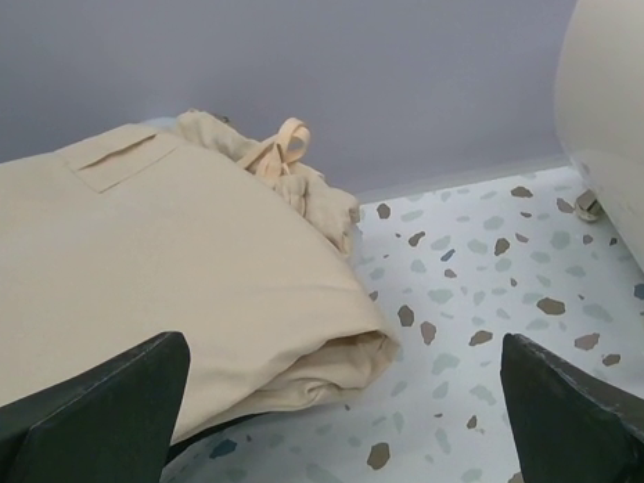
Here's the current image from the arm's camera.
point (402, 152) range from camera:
52.5 cm.
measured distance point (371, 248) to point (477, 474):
21.1 cm.
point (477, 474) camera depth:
33.4 cm.
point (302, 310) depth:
28.0 cm.
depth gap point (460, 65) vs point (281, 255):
15.3 cm.
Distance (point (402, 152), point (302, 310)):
28.8 cm.
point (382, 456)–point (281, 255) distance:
15.6 cm.
